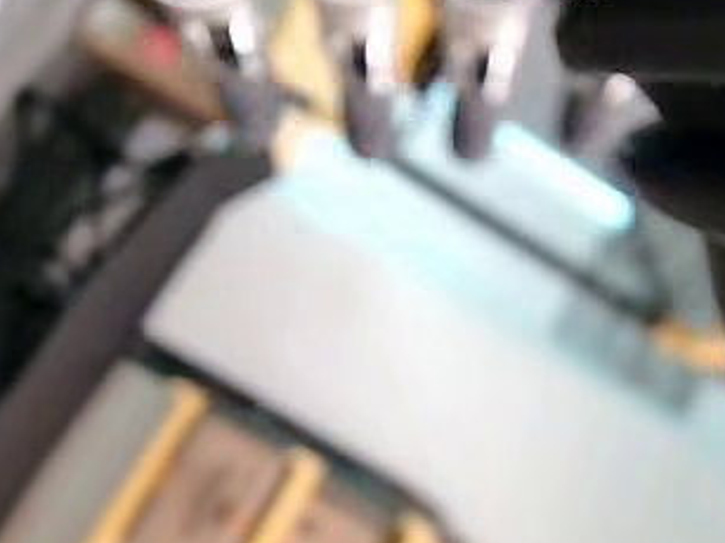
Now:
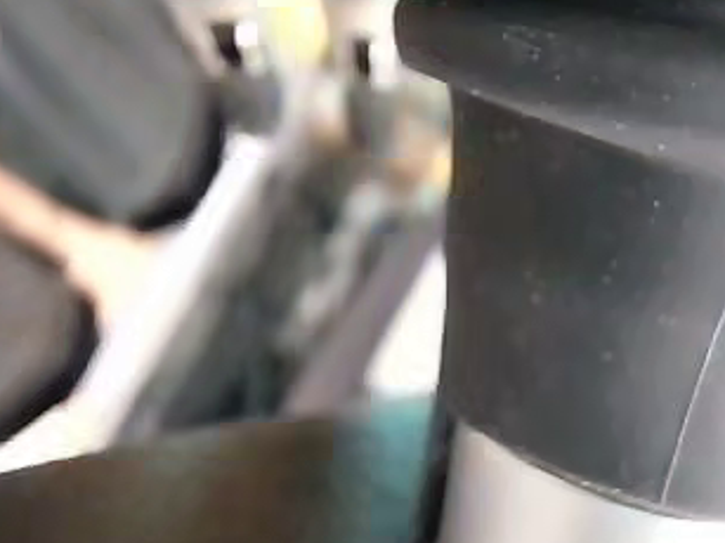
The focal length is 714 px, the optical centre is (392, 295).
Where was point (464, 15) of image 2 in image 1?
on the gripper
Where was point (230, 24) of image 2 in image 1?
on the gripper
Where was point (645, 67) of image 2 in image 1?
on the gripper
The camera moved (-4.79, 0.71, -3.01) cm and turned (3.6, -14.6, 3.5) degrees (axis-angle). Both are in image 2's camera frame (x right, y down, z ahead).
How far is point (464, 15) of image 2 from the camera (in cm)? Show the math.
Match in image 1: it moves with the camera, so can't triangulate
Depth by eye ≈ 6.6 cm
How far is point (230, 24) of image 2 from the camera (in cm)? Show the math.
Match in image 1: it moves with the camera, so can't triangulate
Depth by eye ≈ 14.3 cm
